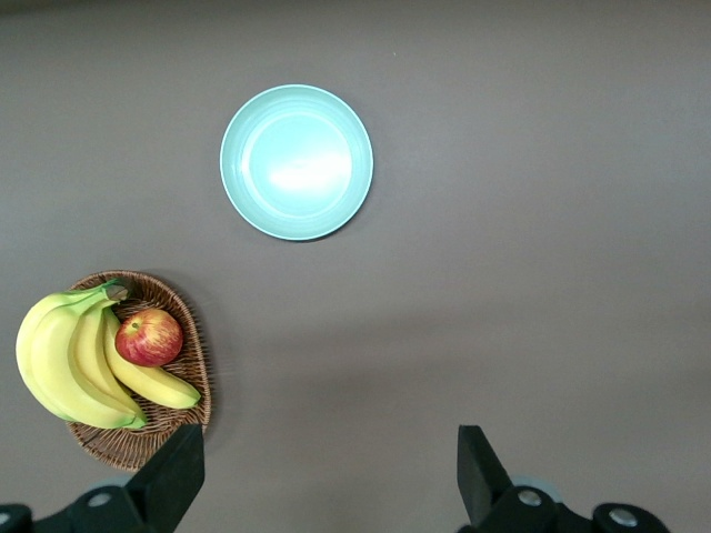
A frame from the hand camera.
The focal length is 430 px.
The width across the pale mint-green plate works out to 19.9 cm.
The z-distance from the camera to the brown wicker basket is 56.5 cm.
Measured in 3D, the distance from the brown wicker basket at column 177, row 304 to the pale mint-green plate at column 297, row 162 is 24.6 cm.
